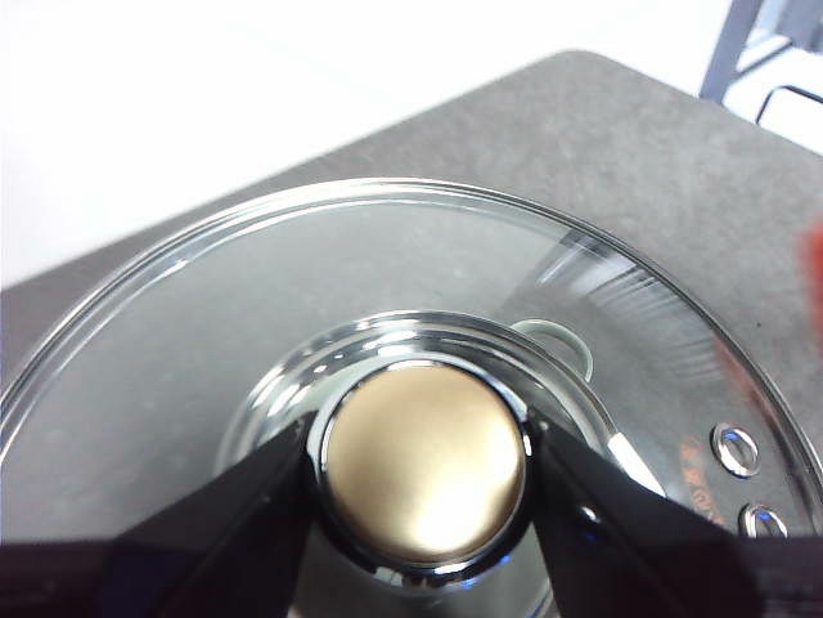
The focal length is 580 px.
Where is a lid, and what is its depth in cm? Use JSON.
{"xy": [184, 363], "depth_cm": 19.6}
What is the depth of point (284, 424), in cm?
18.0
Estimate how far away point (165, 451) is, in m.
0.187
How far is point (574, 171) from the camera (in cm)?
78.8
